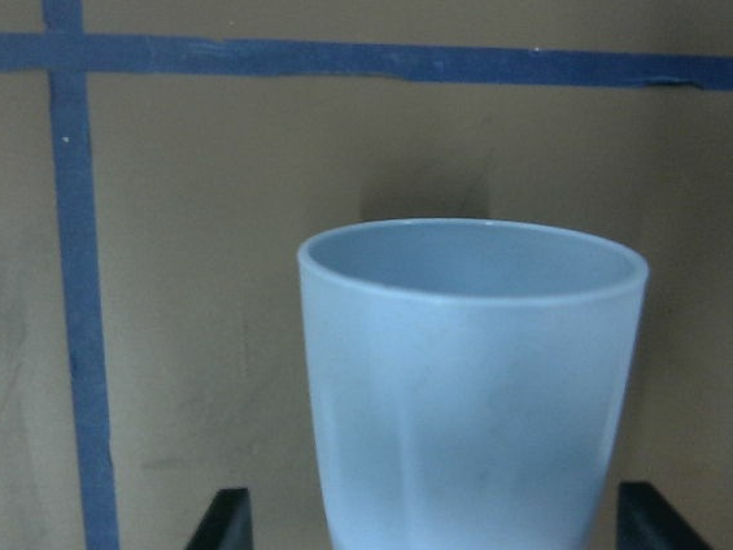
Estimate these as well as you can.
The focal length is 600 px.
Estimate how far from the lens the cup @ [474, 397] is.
0.126m.
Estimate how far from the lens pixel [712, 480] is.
0.206m.
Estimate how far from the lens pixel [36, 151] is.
0.169m.
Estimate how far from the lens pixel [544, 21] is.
0.175m.
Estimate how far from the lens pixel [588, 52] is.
0.178m.
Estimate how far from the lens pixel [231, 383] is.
0.185m.
